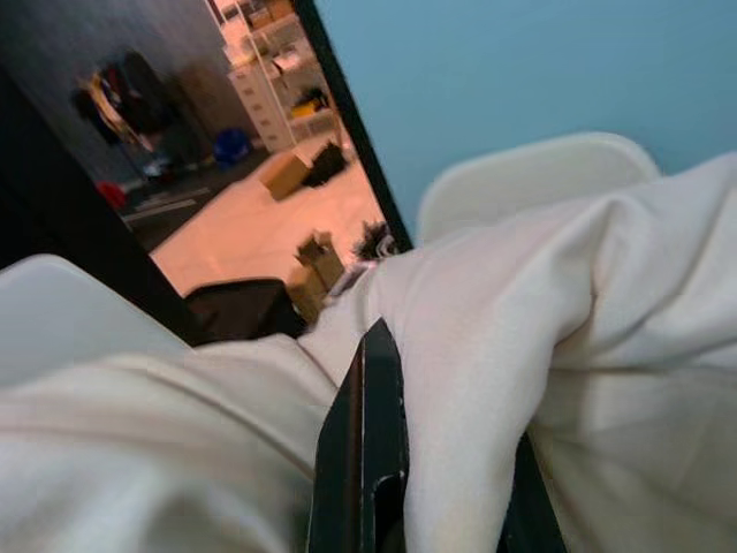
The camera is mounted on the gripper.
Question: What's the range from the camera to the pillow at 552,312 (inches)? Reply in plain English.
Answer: The depth is 2.8 in.

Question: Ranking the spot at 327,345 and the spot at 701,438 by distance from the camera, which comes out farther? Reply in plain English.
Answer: The spot at 327,345, it's more distant.

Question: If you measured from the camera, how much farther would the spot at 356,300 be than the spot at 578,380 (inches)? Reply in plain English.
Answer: Around 1.7 in, I think.

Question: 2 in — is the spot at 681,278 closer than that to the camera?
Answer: No

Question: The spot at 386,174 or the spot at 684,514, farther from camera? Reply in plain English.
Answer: The spot at 386,174, it's more distant.

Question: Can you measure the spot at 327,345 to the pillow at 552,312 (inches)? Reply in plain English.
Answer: Roughly 2.7 in.

